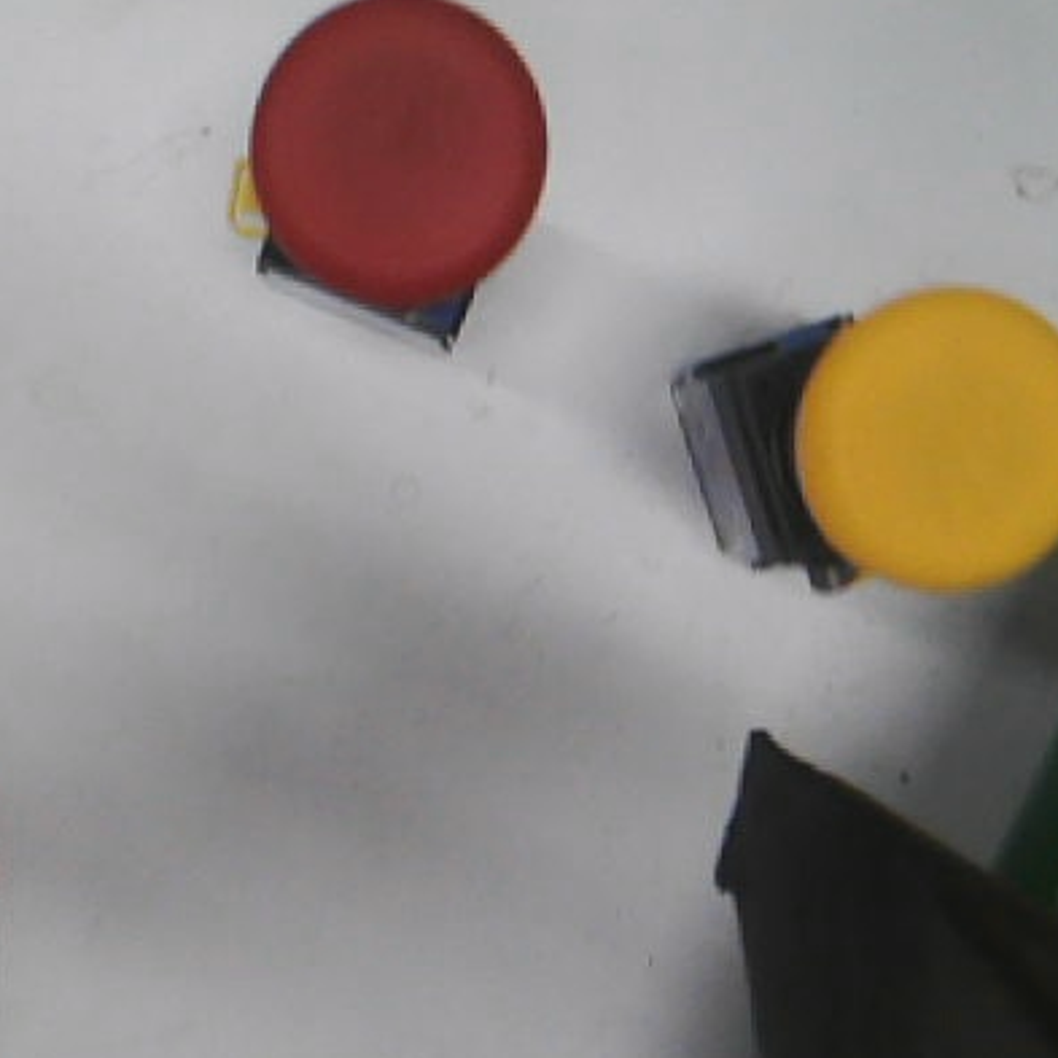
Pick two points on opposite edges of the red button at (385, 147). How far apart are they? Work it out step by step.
True size ≈ 3.9 cm
Edge pixels: (260, 96), (537, 209)
Apparent size = √((537 - 260)² + (209 - 96)²) = 299 px
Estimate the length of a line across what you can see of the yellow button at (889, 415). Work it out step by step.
True size ≈ 3.7 cm
Edge pixels: (859, 316), (942, 590)
Apparent size = √((942 - 859)² + (590 - 316)²) = 286 px
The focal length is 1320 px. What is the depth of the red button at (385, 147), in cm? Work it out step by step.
Depth = focal length · true size / apparent size = 1320 · 3.9 / 299 = 17.2 cm
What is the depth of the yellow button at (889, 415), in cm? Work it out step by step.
Depth = focal length · true size / apparent size = 1320 · 3.7 / 286 = 17.1 cm
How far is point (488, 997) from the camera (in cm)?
25.2
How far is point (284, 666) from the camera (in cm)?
24.9
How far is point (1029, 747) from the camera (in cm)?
24.9
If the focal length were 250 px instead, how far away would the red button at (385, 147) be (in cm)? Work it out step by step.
Depth = focal length · true size / apparent size = 250 · 3.9 / 299 = 3.3 cm
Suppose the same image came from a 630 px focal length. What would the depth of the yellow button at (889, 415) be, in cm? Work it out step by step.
Depth = focal length · true size / apparent size = 630 · 3.7 / 286 = 8.2 cm
